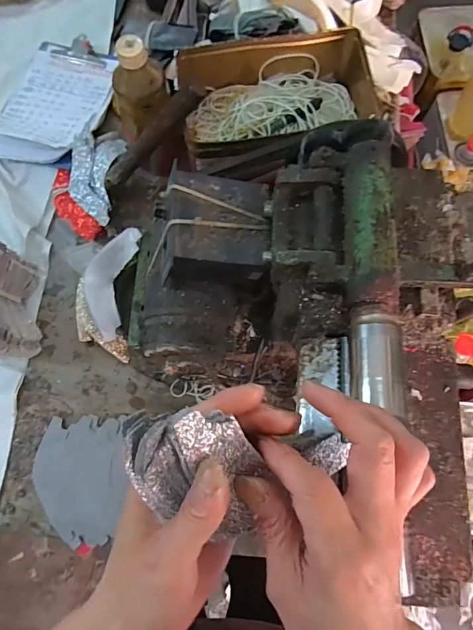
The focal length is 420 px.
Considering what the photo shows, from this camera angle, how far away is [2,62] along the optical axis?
0.670m

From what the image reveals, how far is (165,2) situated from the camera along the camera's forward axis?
0.680 meters

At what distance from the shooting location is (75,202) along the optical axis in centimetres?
58.0

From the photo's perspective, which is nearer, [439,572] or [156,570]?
[156,570]

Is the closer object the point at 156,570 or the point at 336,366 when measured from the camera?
the point at 156,570

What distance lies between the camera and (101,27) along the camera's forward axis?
2.259 feet

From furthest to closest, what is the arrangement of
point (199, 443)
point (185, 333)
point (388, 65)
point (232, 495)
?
1. point (388, 65)
2. point (185, 333)
3. point (232, 495)
4. point (199, 443)

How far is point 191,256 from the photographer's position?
352mm

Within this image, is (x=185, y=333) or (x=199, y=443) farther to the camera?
(x=185, y=333)

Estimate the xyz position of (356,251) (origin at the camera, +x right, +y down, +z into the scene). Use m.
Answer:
(0.088, -0.046, 0.311)

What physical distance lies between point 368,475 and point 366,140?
250mm

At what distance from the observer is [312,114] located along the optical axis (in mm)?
510

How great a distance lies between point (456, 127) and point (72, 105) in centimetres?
91.9

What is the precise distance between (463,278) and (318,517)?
0.688 ft

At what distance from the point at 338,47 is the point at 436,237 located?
1.106 feet

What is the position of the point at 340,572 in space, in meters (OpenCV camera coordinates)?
(0.044, 0.110, 0.180)

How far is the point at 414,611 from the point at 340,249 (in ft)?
3.872

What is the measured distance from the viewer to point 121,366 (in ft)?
1.782

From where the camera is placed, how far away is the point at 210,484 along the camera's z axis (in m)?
0.188

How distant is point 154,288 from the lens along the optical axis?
410mm

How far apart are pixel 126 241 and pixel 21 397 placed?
241mm

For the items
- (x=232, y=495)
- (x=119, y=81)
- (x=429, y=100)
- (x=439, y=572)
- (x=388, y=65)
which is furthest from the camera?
(x=429, y=100)

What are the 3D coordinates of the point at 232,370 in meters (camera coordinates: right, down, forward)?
(-0.005, 0.071, 0.538)
